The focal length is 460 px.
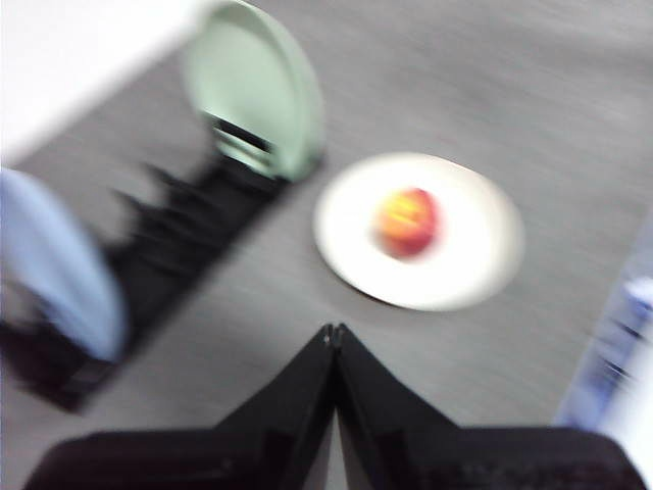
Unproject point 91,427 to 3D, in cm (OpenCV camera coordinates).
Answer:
(-23.4, 17.5, 44.9)

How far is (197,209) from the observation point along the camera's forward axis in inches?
22.42

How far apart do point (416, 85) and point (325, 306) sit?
37.4 centimetres

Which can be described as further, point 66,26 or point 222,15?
point 66,26

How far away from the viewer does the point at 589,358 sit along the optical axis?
42.0cm

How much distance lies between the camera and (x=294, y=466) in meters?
0.074

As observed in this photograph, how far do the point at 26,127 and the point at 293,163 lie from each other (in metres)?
0.473

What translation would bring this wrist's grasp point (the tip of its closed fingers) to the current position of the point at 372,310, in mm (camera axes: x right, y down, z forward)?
(39, 38, 354)

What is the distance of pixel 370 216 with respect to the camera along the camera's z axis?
54.0cm

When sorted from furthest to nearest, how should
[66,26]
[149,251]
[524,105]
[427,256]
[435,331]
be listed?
[66,26], [524,105], [149,251], [427,256], [435,331]

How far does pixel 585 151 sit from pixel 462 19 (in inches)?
12.89

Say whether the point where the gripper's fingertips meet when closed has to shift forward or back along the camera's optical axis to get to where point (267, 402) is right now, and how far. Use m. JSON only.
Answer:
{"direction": "back", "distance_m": 0.036}

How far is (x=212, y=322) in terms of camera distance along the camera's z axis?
1.634 ft

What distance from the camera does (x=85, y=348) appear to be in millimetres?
465

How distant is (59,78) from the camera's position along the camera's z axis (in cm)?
72.7

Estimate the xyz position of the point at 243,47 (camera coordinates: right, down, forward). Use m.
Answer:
(-0.102, -0.224, 0.524)

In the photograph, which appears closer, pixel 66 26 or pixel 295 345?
pixel 295 345

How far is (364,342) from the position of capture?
1.506 feet

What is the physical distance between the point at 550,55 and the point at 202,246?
1.827ft

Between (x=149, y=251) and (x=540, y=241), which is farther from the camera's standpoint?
(x=149, y=251)

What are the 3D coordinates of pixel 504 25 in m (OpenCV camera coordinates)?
(0.266, -0.344, 0.727)

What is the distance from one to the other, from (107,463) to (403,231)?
1.382 ft

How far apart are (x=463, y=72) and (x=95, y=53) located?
0.581 meters

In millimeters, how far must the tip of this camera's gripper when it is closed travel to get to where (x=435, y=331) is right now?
351

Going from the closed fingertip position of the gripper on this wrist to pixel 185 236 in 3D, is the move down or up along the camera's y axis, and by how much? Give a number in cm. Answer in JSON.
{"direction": "up", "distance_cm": 4.0}

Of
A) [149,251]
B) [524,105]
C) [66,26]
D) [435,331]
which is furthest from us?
[66,26]

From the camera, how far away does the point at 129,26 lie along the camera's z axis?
0.774 meters
